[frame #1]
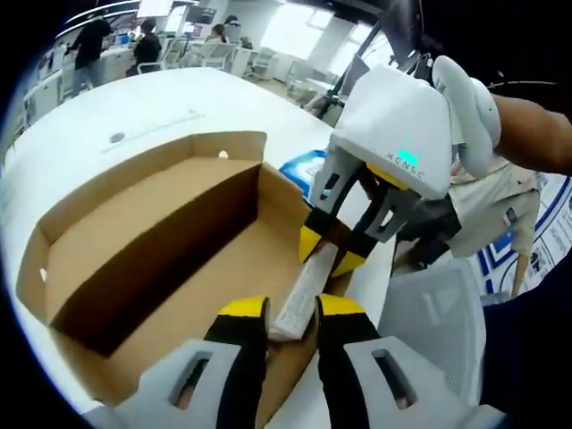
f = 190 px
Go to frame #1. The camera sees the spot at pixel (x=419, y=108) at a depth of 6.4 centimetres.
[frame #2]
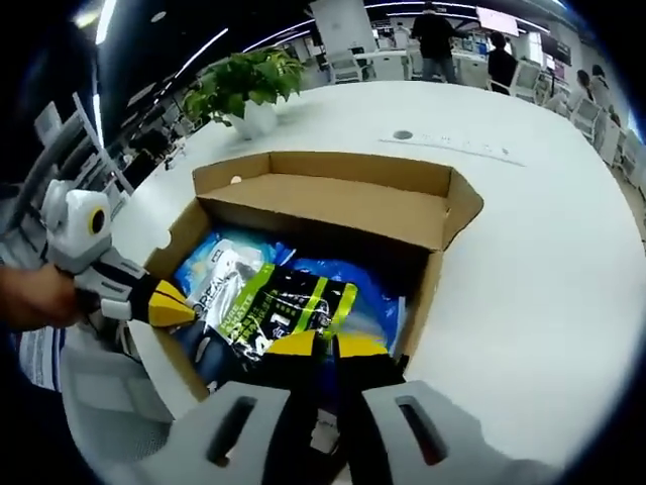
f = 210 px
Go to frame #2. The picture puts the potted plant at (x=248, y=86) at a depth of 44.1 centimetres.
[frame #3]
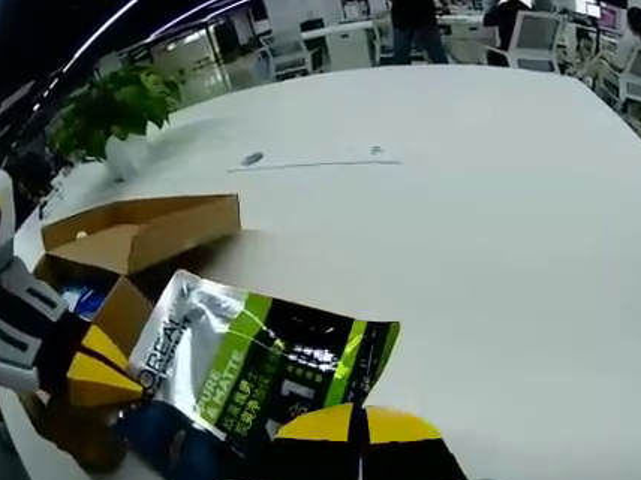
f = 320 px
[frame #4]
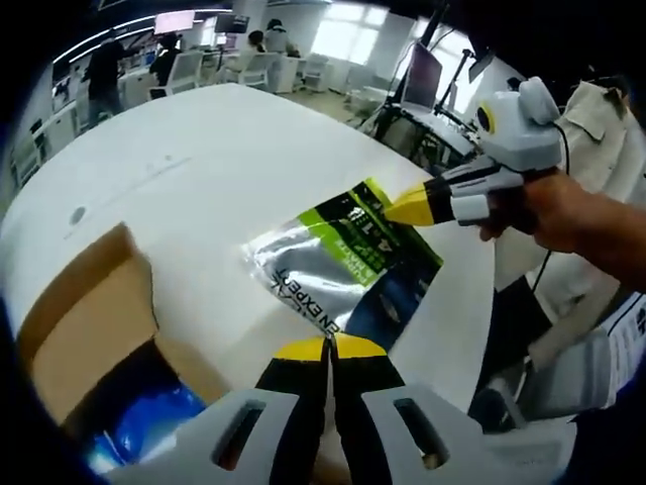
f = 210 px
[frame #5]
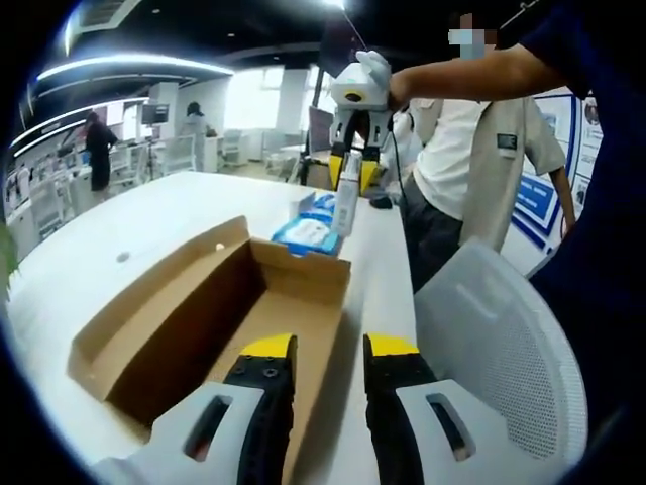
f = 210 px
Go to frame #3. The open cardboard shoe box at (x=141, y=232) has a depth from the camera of 22.2 centimetres.
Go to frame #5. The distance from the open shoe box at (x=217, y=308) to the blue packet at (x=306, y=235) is 24.4 centimetres.
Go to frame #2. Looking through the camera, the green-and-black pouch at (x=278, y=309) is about 14.5 centimetres away.
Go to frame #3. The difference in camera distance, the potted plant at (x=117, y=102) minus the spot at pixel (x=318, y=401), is 46.2 centimetres.
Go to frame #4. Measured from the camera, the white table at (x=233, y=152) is 34.0 centimetres away.
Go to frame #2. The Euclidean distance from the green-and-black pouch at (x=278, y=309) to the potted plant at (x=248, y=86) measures 57.6 centimetres.
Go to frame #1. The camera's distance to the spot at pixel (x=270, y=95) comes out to 71.3 centimetres.
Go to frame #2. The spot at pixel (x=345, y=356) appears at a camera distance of 8.1 centimetres.
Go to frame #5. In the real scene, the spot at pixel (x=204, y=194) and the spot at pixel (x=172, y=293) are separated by 52.9 centimetres, point to point.
